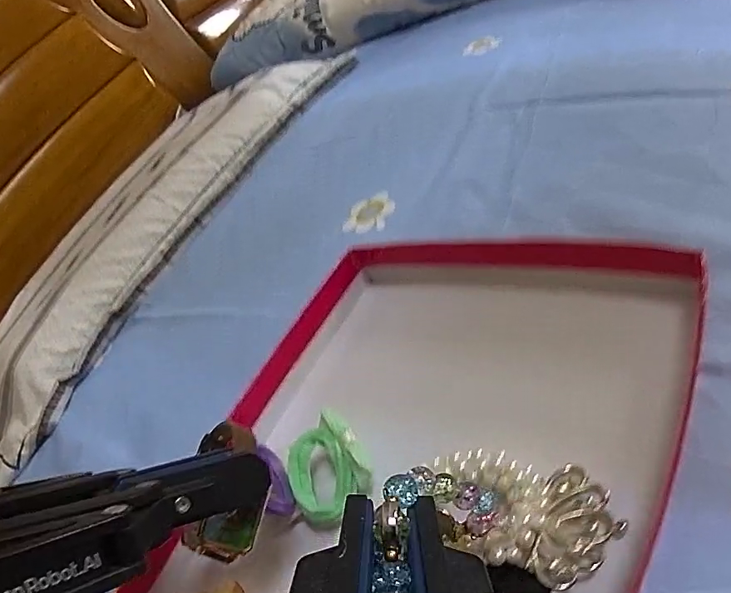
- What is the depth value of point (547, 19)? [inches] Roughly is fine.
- about 21 inches
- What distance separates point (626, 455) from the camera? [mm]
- about 171 millimetres
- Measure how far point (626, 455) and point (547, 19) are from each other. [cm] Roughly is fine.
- about 56 centimetres
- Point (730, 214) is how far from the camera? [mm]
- about 223 millimetres
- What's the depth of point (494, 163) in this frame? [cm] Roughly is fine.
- about 36 centimetres
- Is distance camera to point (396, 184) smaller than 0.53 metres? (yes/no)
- yes
